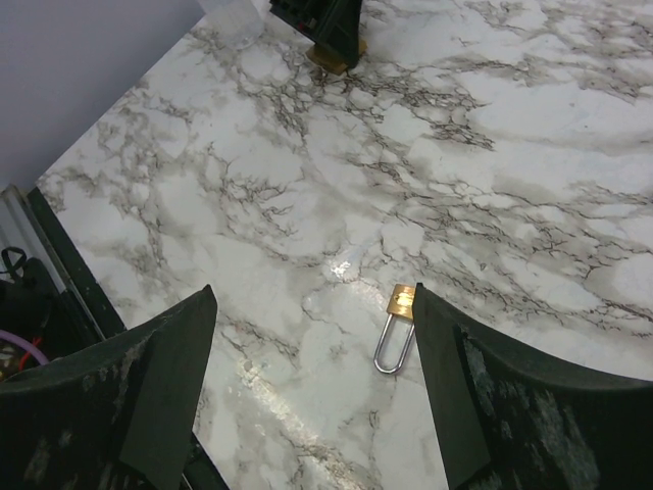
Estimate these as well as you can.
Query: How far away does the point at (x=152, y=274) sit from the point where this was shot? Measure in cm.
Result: 45.5 cm
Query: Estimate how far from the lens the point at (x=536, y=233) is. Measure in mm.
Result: 328 mm
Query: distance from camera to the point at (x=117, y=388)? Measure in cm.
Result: 8.1 cm
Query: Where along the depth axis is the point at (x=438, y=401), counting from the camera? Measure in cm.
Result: 11.6 cm
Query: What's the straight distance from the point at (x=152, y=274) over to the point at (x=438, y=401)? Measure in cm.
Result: 41.2 cm
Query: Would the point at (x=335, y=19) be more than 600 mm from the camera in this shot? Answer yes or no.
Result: No
